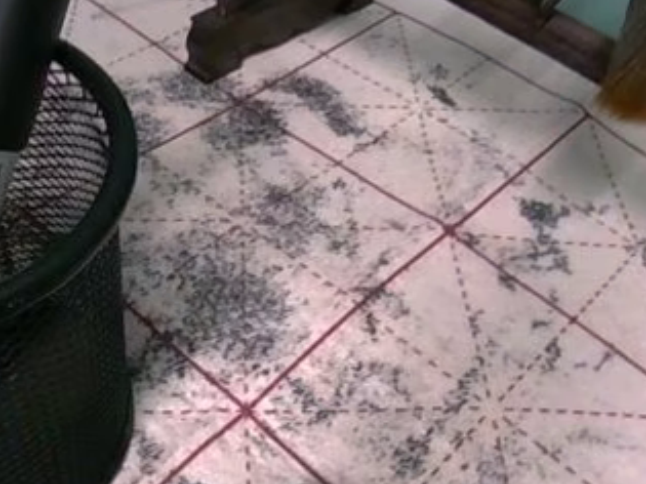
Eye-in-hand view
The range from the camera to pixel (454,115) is 33 cm.
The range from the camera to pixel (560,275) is 27 cm.
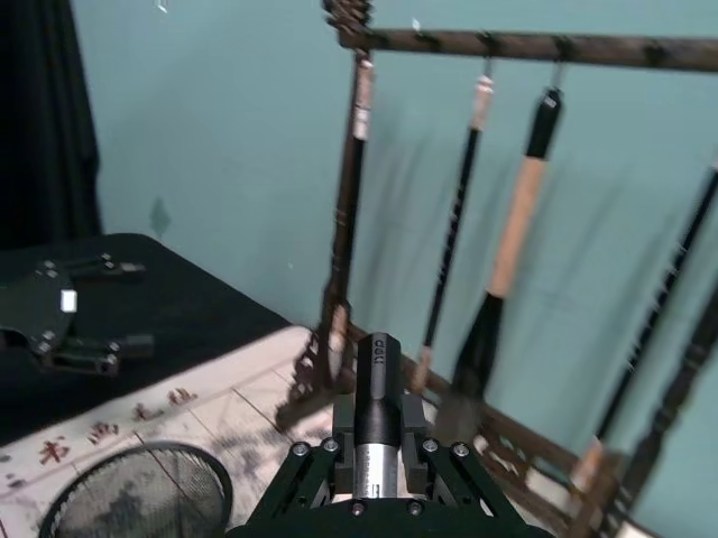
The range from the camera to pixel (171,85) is 65 cm.
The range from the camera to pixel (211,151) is 62 cm.
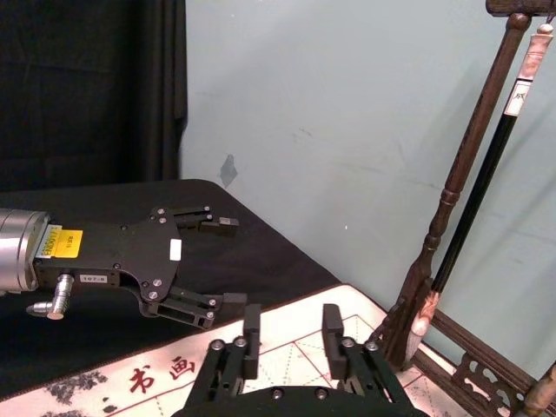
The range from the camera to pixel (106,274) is 24 cm.
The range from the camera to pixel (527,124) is 30 cm.
